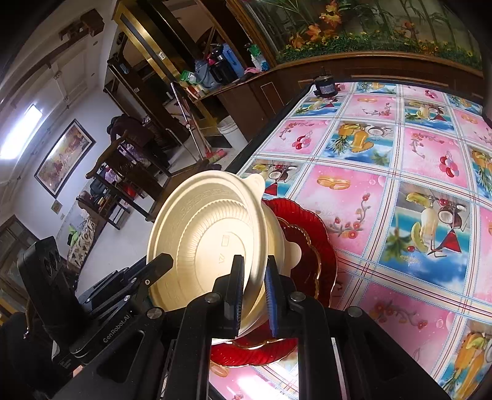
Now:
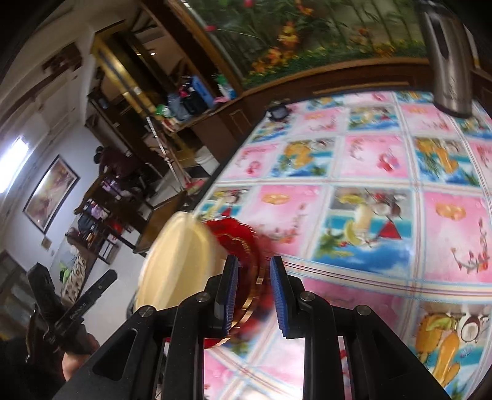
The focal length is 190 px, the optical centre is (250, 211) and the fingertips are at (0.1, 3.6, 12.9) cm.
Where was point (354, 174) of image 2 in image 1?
[417, 171]
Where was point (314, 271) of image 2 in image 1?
[380, 276]
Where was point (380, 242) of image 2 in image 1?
[444, 253]
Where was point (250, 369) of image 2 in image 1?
[295, 382]
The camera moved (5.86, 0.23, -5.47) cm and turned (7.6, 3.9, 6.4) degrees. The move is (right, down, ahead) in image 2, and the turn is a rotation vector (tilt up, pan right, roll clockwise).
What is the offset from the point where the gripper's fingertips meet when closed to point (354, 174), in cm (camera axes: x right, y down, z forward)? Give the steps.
In image 1: (417, 171)
Lens distortion: too large to triangulate
Estimated depth ≈ 27.3 cm
Right of the camera ≈ 16.9 cm
Down from the camera ≈ -6.1 cm
Offset = (right, down, depth) - fingertips = (16.9, -6.1, 27.3) - (0.1, 3.6, 12.9) = (16.8, -9.7, 14.4) cm
Would closing now pinch that exact spot? no
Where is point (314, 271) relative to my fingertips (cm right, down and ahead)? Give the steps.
In image 1: (380, 276)
Lens distortion: too large to triangulate
Estimated depth ≈ 21.6 cm
Right of the camera ≈ 7.8 cm
Down from the camera ≈ 7.3 cm
Offset = (right, down, depth) - fingertips = (7.8, 7.3, 21.6) - (0.1, 3.6, 12.9) = (7.7, 3.7, 8.7) cm
Would closing now pinch that exact spot? no
